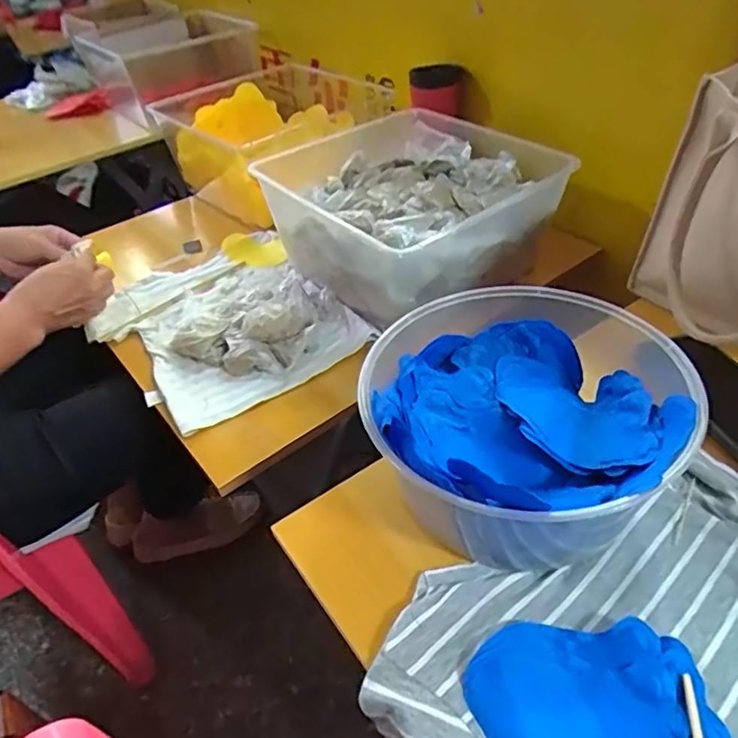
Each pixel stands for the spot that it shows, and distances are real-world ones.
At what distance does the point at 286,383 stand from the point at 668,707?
43.4 centimetres

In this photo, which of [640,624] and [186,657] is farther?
[186,657]

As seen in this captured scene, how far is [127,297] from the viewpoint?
0.785 metres

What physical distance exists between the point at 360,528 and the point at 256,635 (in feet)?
2.001

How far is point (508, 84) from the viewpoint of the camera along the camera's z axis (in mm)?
881

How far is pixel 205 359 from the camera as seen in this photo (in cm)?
66.7

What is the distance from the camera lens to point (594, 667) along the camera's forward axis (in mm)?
343

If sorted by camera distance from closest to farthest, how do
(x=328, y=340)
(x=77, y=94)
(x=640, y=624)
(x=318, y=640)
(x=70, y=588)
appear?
(x=640, y=624) < (x=328, y=340) < (x=70, y=588) < (x=318, y=640) < (x=77, y=94)

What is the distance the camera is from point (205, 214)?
1.005m

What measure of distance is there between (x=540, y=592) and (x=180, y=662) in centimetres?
74.2

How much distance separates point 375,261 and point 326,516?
10.78 inches

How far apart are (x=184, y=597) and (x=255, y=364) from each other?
549mm

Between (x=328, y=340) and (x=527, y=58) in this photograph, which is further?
(x=527, y=58)

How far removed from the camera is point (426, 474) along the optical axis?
1.152ft

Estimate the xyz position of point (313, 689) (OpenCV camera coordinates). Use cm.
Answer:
(-8.5, 49.1, 88.7)

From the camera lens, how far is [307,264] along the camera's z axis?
2.532ft

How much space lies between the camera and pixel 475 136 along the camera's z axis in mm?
807

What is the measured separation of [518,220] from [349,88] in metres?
0.585

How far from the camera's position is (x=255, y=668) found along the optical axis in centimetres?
91.5

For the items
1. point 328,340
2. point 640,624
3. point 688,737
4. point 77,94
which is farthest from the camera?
point 77,94

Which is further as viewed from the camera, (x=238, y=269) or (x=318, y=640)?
(x=318, y=640)

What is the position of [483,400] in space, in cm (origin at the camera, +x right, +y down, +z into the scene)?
(9.1, 2.5, 46.2)

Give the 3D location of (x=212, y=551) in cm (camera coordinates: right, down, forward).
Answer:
(-28.4, 33.1, 104.8)
